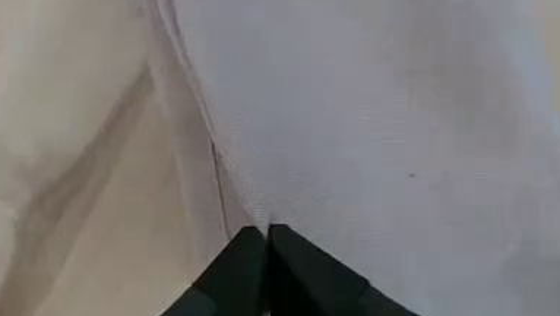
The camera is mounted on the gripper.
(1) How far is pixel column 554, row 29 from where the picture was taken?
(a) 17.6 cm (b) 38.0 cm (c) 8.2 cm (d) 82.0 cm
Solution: (a)
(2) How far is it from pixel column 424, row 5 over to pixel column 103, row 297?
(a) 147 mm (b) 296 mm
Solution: (a)
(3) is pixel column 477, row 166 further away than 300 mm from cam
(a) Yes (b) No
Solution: (b)
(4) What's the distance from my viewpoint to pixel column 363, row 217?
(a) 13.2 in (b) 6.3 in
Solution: (b)
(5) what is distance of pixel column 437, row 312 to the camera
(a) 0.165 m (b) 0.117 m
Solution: (a)
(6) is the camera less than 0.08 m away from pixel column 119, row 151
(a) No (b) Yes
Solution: (a)
